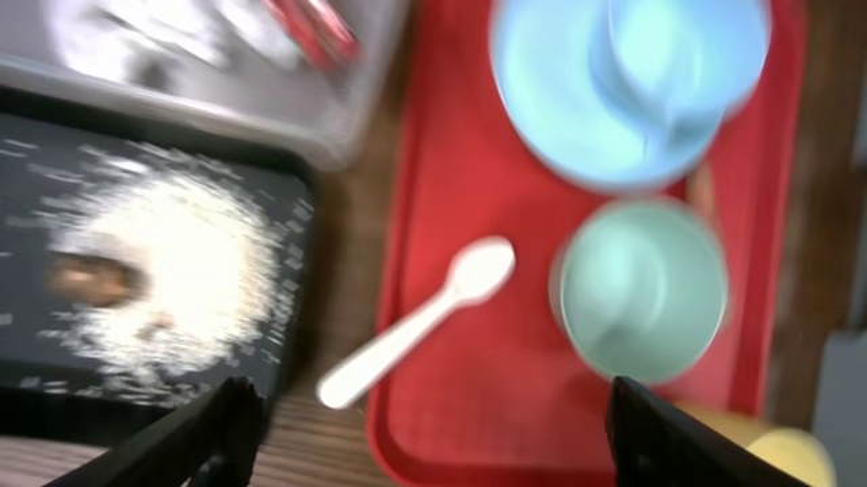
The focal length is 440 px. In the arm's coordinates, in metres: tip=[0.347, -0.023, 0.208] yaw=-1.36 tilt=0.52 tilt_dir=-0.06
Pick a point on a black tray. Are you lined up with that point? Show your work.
Black tray: at (68, 403)
Where the gripper would land: (385, 308)
Offset right in the image ~ -0.195 m
Offset up in the image ~ -0.060 m
Image right, in the arm's axes = (cos(yaw), sin(yaw)) = (cos(-1.36), sin(-1.36)) = (0.209, -0.978)
Image up, in the arm's axes = (-sin(yaw), cos(yaw)) = (0.978, 0.209)
Move = offset right * image right + offset up * image up = -0.195 * (0.209, -0.978) + (-0.060) * (0.978, 0.209) = (-0.099, 0.178) m
Goal = tip + move = (0.347, -0.023) + (-0.099, 0.178) = (0.248, 0.155) m
Distance to move = sqrt((-0.099)**2 + 0.178**2) = 0.204 m
Lined up (within 0.02 m)? 0.204 >= 0.02, so no
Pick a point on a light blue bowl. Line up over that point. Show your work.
Light blue bowl: at (606, 148)
Where the gripper would land: (385, 308)
Offset right in the image ~ 0.160 m
Offset up in the image ~ 0.117 m
Image right, in the arm's axes = (cos(yaw), sin(yaw)) = (cos(-1.36), sin(-1.36)) = (0.209, -0.978)
Image up, in the arm's axes = (-sin(yaw), cos(yaw)) = (0.978, 0.209)
Move = offset right * image right + offset up * image up = 0.160 * (0.209, -0.978) + 0.117 * (0.978, 0.209) = (0.148, -0.132) m
Goal = tip + move = (0.347, -0.023) + (0.148, -0.132) = (0.495, -0.155) m
Distance to move = sqrt(0.148**2 + (-0.132)**2) = 0.198 m
Lined up to begin with (within 0.02 m)? 0.198 >= 0.02, so no
